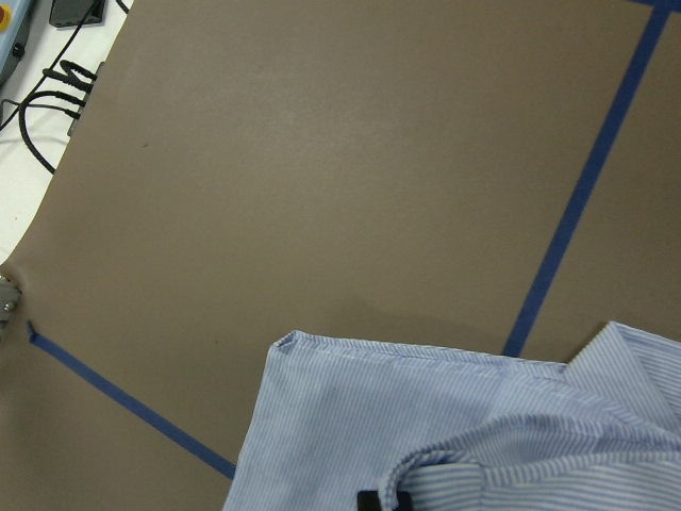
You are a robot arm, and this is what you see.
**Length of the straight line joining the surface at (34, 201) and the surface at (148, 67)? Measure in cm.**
approximately 27.0 centimetres

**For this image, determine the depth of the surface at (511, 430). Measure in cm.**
approximately 27.9 centimetres

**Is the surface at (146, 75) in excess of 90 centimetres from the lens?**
no

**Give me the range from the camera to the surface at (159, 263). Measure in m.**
approximately 0.388 metres

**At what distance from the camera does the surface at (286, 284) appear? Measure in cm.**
approximately 35.2 centimetres

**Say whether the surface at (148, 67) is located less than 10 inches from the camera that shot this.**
no

